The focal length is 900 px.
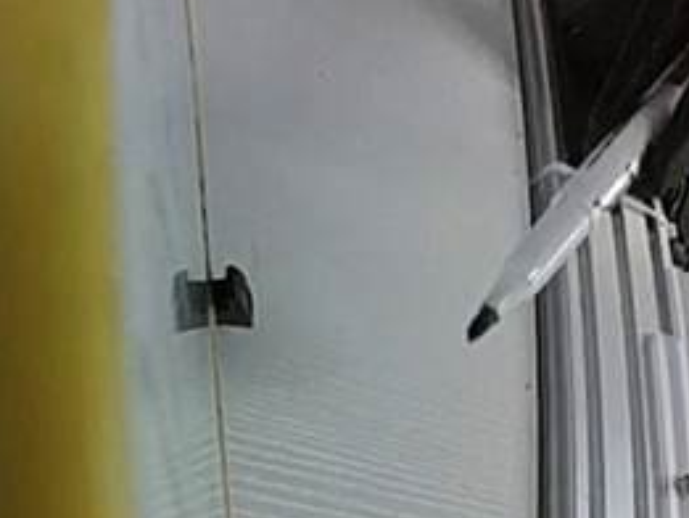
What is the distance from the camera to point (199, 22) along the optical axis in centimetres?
42.4

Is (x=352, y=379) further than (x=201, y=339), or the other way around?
(x=352, y=379)

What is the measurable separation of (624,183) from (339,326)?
21.8 centimetres

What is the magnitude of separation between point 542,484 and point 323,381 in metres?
0.116

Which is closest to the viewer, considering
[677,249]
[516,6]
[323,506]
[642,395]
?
[323,506]

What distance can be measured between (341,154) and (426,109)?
7.3 cm

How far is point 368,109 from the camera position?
45.2 cm

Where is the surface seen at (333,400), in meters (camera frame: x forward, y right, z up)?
(0.355, -0.004, -0.056)

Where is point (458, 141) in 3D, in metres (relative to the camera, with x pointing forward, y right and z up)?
(0.476, 0.061, 0.063)

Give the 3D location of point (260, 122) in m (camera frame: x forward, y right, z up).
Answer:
(0.410, -0.038, 0.063)

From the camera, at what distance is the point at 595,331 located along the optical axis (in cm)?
44.3

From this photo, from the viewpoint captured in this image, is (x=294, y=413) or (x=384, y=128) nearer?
(x=294, y=413)

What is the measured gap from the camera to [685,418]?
0.446 meters

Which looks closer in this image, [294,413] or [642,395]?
[294,413]

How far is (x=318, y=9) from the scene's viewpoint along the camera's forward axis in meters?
0.474

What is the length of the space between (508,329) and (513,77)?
180mm

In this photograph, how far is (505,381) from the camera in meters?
0.407

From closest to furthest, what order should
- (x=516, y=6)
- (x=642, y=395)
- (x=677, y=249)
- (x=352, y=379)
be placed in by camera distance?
(x=352, y=379)
(x=642, y=395)
(x=677, y=249)
(x=516, y=6)

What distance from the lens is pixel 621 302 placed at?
0.464 meters

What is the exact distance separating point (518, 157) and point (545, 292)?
0.282 feet

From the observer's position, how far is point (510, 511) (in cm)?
37.3

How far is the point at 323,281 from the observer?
38.1 centimetres

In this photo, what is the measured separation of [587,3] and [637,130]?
43.1 cm
